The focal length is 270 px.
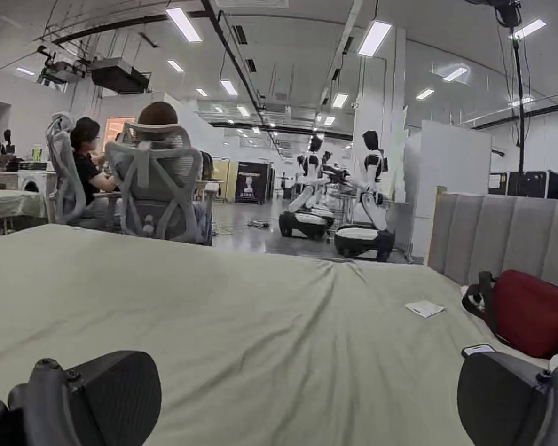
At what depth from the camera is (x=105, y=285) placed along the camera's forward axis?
1.974 ft

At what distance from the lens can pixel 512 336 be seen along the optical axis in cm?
41.0

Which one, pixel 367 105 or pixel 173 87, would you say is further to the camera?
pixel 173 87

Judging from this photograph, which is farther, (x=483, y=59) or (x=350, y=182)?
(x=483, y=59)

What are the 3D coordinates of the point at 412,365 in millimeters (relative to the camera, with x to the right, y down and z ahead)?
(233, 262, 398)

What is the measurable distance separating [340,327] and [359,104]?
6166mm

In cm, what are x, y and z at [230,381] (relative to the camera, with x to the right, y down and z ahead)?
(-7.8, 23.5, 35.4)

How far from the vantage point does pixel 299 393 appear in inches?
13.30

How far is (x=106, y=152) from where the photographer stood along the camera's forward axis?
1162mm

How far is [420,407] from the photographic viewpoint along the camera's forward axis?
293 mm

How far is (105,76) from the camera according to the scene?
206.81 inches

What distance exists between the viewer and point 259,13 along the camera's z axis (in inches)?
203.14

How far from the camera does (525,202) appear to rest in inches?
20.92

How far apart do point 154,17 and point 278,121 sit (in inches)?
191.10

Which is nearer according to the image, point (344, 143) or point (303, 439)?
point (303, 439)

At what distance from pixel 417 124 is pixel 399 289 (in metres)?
6.715

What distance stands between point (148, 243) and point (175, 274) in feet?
1.310

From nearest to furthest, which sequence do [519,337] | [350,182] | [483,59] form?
[519,337] < [350,182] < [483,59]

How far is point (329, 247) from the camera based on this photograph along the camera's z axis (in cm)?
345.4

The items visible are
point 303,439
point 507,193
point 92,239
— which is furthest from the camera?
point 507,193

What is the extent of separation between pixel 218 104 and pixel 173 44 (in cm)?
235.7

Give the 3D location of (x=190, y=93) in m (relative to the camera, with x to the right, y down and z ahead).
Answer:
(-2.748, -3.851, 7.258)

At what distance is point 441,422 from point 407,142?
156.11 inches
